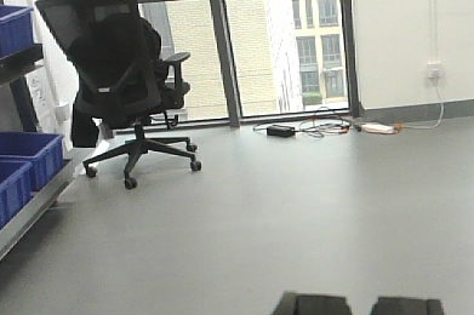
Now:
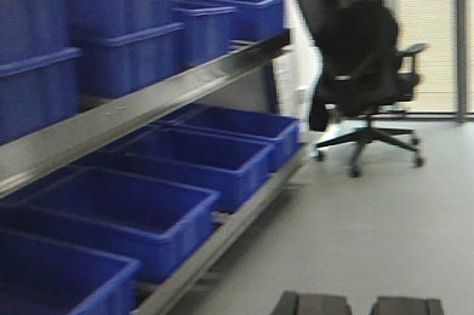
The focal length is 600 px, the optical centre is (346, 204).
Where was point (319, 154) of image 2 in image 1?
[89, 170]
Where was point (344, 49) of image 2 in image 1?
[102, 61]
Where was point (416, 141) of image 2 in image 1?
[192, 147]
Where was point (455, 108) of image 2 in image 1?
[227, 114]
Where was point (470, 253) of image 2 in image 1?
[257, 239]
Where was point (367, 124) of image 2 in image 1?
[139, 135]
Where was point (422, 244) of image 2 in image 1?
[211, 238]
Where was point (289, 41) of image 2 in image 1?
[41, 56]
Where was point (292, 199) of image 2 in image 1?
[63, 218]
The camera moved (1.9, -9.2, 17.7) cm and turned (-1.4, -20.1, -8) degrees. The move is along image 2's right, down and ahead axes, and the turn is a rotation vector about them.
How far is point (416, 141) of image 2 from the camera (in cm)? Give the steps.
In image 1: (192, 147)
Lens distortion: small
Corrected for the turn = (192, 147) rotated by (1.4, 20.1, 8) degrees = (415, 128)
Parallax in y = 128 - 141 = -13 px
Pixels from centre = 128 - 204 = -76 px
Depth = (focal length * move down - pixels from centre * move ahead) / parallax = (600 * (-9.2) - (-76) * 17.7) / (-13) = (-5520 - (-1345.2)) / (-13) = -4174.8 / (-13) = 321.1 cm
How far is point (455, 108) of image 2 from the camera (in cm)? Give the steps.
In image 1: (227, 114)
Lens distortion: small
Corrected for the turn = (227, 114) rotated by (1.4, 20.1, 8) degrees = (454, 98)
Parallax in y = 98 - 108 = -10 px
Pixels from centre = 98 - 204 = -106 px
Depth = (focal length * move down - pixels from centre * move ahead) / parallax = (600 * (-9.2) - (-106) * 17.7) / (-10) = (-5520 - (-1876.2)) / (-10) = -3643.8 / (-10) = 364.4 cm
